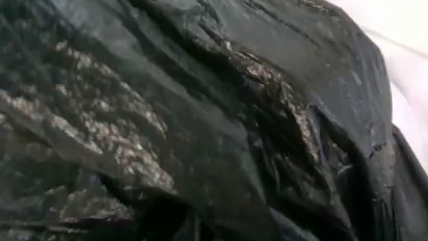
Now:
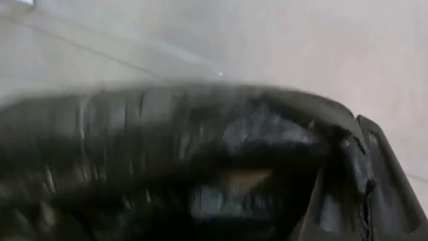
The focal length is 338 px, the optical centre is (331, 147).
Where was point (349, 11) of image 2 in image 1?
out of view
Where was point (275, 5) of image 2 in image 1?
out of view
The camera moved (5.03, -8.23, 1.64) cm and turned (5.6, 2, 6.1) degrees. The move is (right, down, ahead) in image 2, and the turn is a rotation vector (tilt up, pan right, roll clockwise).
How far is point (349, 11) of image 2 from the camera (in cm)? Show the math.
In image 1: out of view, so can't triangulate
Estimated depth ≈ 36.3 cm
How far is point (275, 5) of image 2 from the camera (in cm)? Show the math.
In image 1: out of view, so can't triangulate
Estimated depth ≈ 37.2 cm
